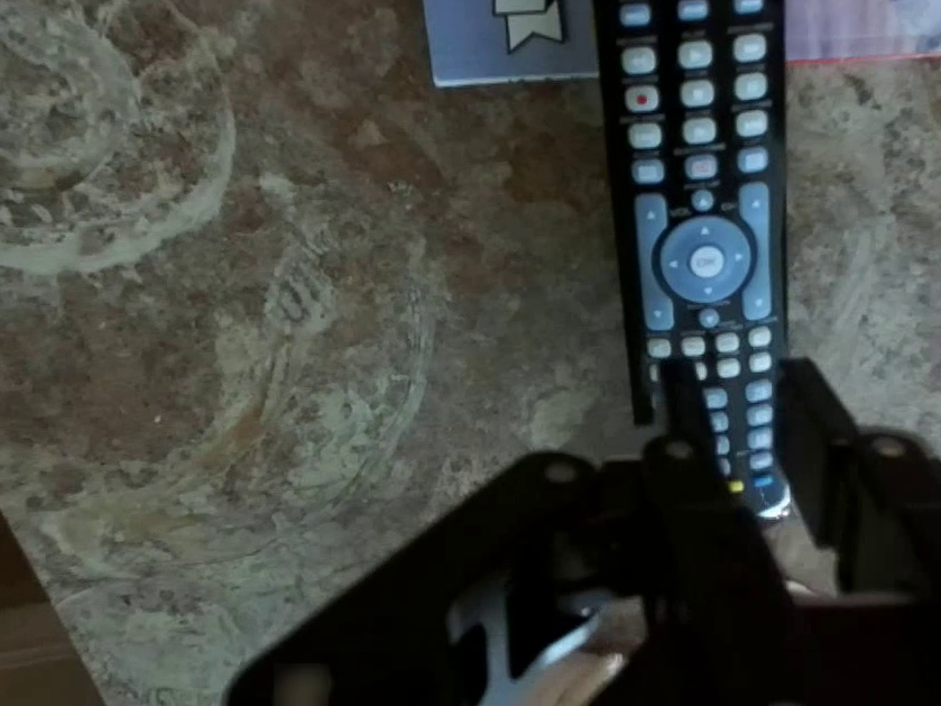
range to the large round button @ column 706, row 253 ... 19.8 centimetres.
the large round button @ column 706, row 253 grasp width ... 2.2 centimetres.
